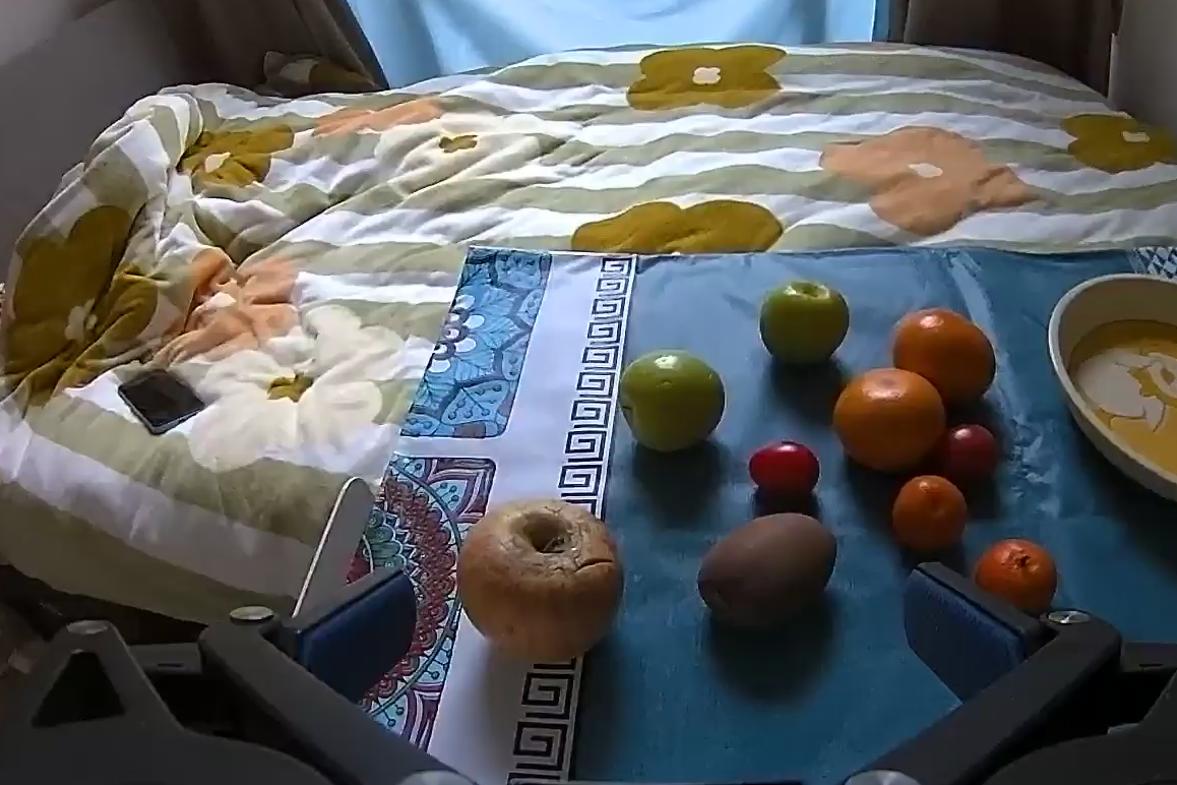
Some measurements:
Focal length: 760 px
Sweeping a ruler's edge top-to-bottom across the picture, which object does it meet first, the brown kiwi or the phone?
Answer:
The phone.
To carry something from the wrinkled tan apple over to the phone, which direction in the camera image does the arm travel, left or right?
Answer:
Left.
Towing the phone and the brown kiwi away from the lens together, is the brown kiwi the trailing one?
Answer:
Yes.
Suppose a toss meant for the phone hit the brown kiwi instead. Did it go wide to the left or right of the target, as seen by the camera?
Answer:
Right.
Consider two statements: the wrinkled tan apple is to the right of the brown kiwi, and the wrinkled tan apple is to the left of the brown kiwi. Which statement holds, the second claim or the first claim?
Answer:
The second claim.
